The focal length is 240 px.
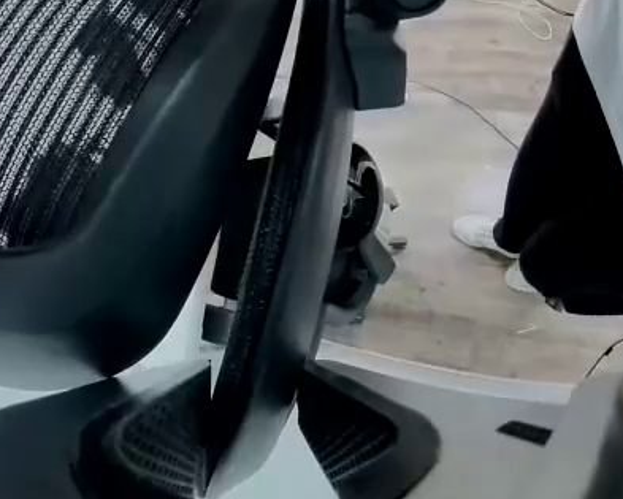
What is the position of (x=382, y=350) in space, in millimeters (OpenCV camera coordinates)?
(330, 450, 1046)

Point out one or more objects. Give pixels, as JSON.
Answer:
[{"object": "backrest", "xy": [15, 45]}]

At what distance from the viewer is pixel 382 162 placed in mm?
1184

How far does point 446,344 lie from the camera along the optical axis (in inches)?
37.81

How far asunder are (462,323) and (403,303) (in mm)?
264

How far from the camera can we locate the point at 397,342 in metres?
1.032

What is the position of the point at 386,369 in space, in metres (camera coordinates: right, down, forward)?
(0.328, 0.504, 0.969)

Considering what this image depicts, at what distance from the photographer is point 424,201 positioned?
108.6 cm

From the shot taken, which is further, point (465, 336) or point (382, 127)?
point (382, 127)

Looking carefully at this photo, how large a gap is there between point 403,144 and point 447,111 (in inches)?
11.98

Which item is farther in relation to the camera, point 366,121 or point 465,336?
point 366,121

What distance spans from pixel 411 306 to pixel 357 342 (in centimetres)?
29.1

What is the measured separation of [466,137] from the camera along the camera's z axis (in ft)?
3.432

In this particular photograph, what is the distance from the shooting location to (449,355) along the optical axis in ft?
3.110

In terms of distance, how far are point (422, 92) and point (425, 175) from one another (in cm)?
49.5

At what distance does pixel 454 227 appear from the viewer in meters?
1.007

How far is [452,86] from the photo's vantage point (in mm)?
1093
